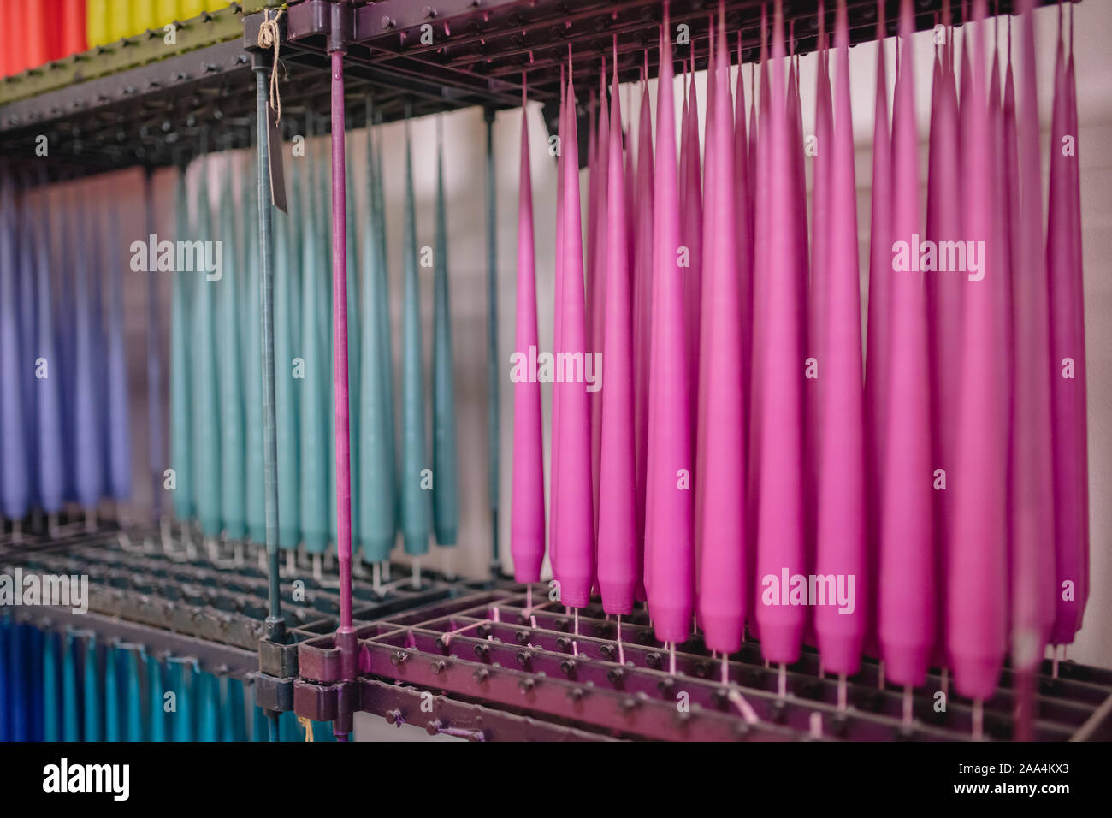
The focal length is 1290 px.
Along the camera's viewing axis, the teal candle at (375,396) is 81.9 cm out.
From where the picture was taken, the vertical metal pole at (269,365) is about 73.3 cm away.
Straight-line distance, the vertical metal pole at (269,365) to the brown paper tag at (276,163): 11.5 cm.
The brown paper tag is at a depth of 73.1 cm.
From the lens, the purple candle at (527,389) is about 72.7 cm away.
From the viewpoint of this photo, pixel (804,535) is 61.8 cm away.
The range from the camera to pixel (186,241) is 97.4 cm.
